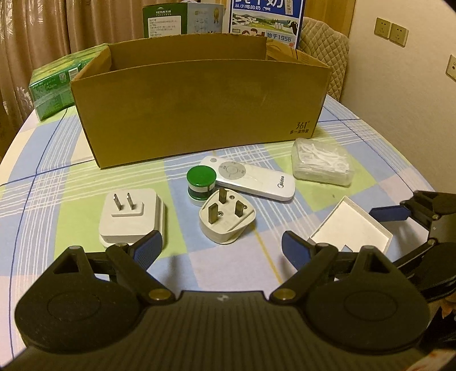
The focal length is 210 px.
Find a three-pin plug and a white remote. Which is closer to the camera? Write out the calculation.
Three-pin plug: at (226, 218), depth: about 19.4 cm
White remote: at (251, 178), depth: about 24.1 cm
Compare the depths: 19.4 < 24.1
Answer: three-pin plug
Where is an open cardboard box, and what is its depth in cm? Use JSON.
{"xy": [199, 108], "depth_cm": 23.7}
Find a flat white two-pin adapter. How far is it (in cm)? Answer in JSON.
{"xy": [131, 216], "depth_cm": 17.7}
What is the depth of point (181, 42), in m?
0.339
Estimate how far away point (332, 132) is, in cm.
35.7
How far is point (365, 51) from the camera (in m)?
0.673
